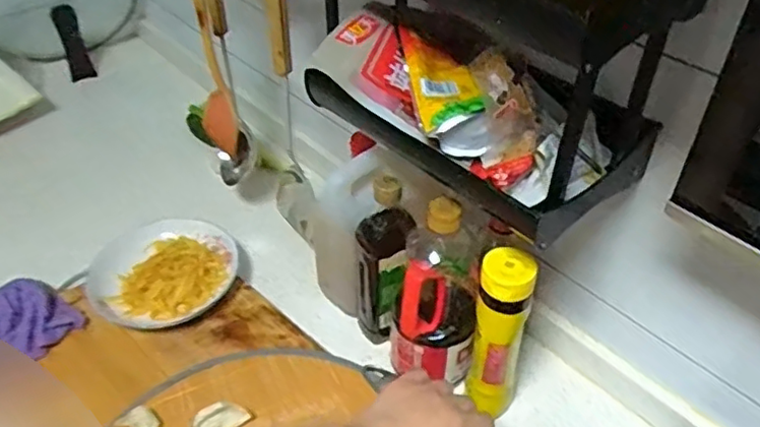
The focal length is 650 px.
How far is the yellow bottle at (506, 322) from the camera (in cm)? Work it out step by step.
Edges: (514, 247), (481, 411)
True size: about 17.8 cm
Apparent size = sqrt((514 - 481)^2 + (411 - 247)^2) = 167 px
Depth = focal length * true size / apparent size = 650 * 17.8 / 167 = 69.3 cm
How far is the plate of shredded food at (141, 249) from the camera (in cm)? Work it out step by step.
Edges: (86, 298), (238, 247)
True size: about 22.1 cm
Apparent size = sqrt((238 - 86)^2 + (298 - 247)^2) = 160 px
Depth = focal length * true size / apparent size = 650 * 22.1 / 160 = 89.8 cm
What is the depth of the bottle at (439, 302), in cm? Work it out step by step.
Edges: (454, 199), (429, 377)
True size: about 19.7 cm
Apparent size = sqrt((454 - 429)^2 + (377 - 199)^2) = 180 px
Depth = focal length * true size / apparent size = 650 * 19.7 / 180 = 71.1 cm
